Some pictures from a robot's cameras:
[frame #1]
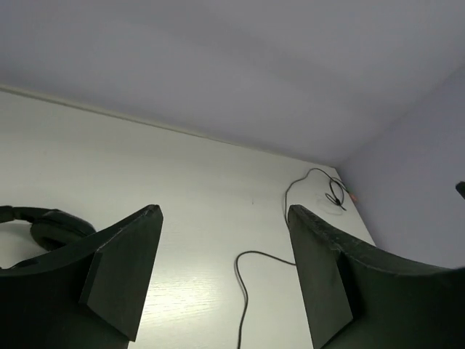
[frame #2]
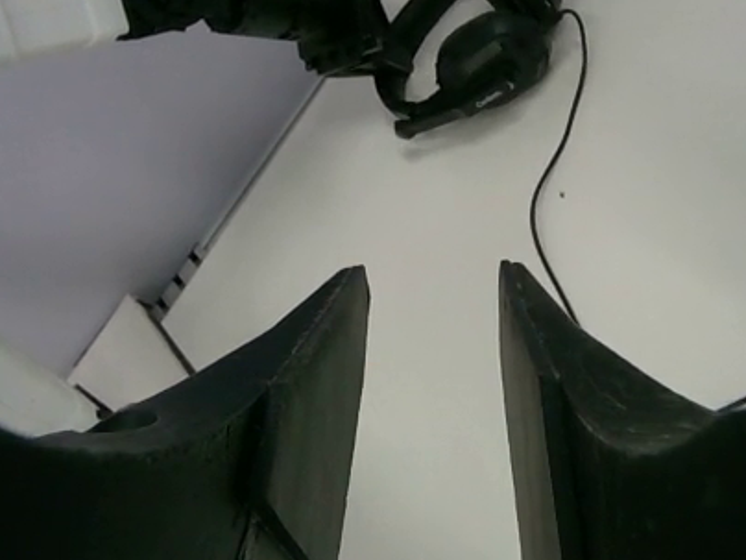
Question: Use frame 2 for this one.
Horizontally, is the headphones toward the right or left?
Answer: right

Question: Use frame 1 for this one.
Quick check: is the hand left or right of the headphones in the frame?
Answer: right

